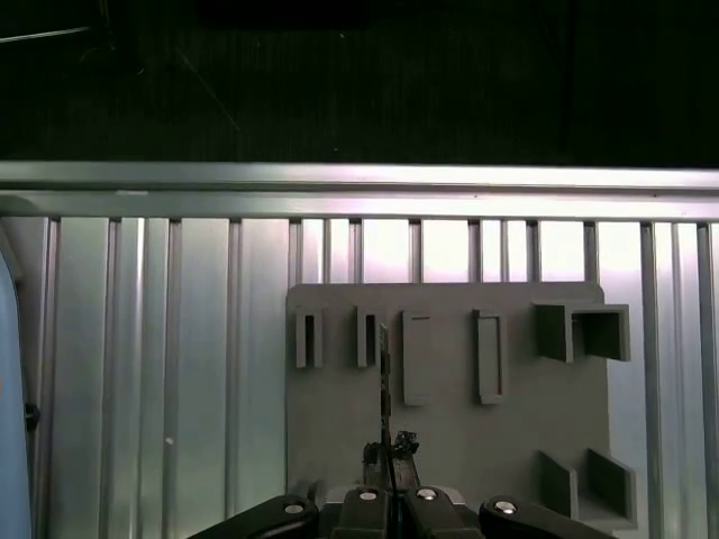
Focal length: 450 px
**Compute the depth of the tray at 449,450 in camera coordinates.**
The depth is 28.4 cm.

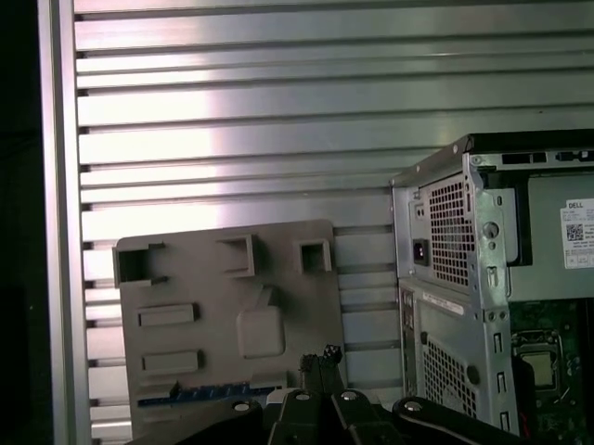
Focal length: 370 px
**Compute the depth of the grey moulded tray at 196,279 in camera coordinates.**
The depth is 36.8 cm.

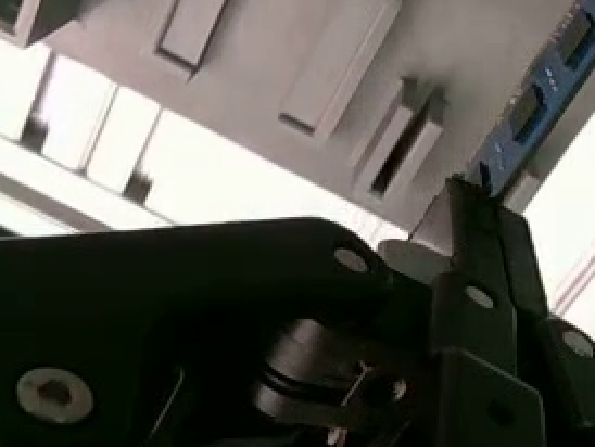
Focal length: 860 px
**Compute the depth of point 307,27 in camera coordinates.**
The depth is 28.4 cm.

